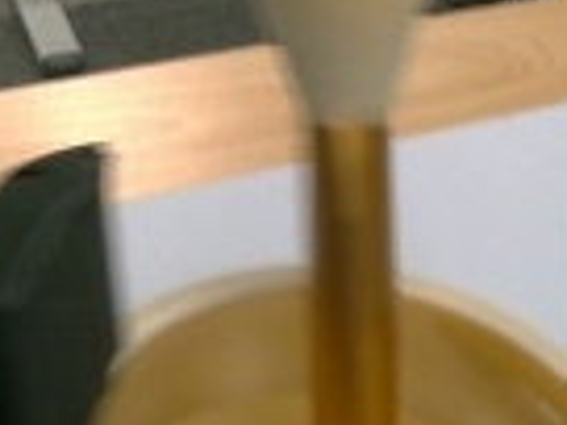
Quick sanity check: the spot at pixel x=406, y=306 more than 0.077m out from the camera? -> yes
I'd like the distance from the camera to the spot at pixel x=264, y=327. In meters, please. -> 0.143m
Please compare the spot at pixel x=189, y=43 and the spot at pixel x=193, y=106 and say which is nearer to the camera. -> the spot at pixel x=193, y=106
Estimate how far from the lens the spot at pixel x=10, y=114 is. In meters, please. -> 0.360m
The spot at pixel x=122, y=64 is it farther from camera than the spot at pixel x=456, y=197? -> yes
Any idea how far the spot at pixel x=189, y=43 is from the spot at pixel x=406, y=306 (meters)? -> 1.445m
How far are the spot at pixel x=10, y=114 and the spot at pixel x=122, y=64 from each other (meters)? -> 1.145m
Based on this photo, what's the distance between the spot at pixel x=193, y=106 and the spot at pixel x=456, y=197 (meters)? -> 0.119m
